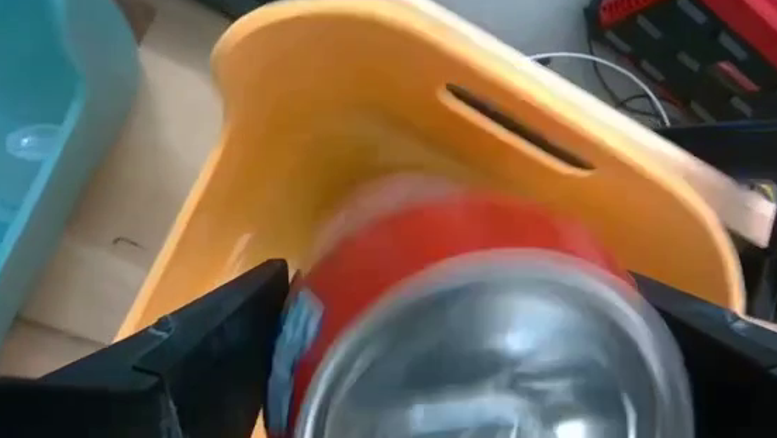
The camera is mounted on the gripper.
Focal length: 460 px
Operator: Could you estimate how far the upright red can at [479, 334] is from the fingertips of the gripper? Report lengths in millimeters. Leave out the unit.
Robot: 50
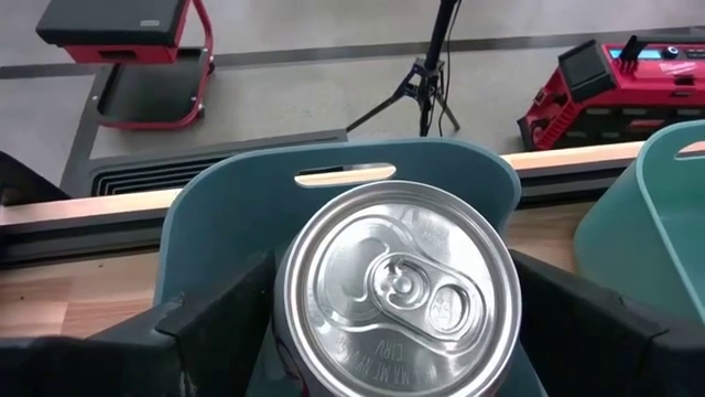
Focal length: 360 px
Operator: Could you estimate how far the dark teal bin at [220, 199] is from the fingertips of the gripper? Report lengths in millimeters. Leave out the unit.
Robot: 81
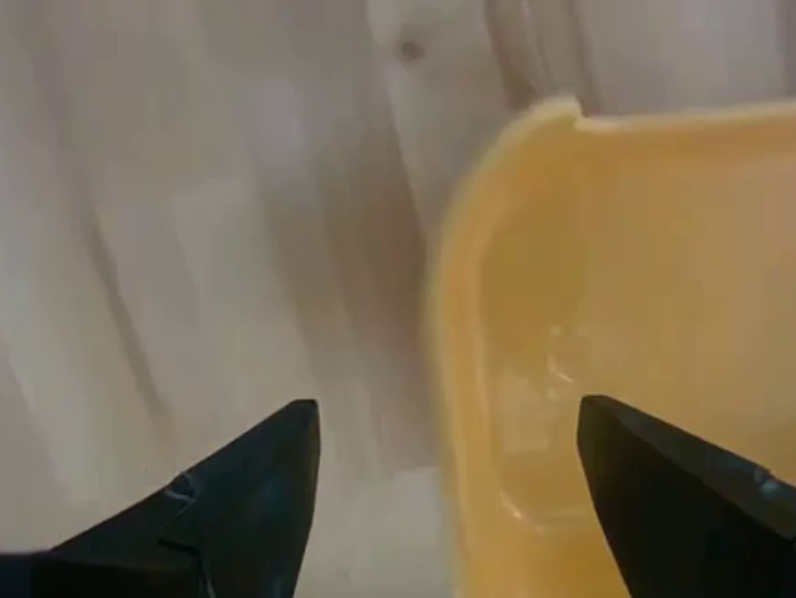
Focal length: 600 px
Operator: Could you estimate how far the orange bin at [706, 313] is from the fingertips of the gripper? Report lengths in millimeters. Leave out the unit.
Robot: 109
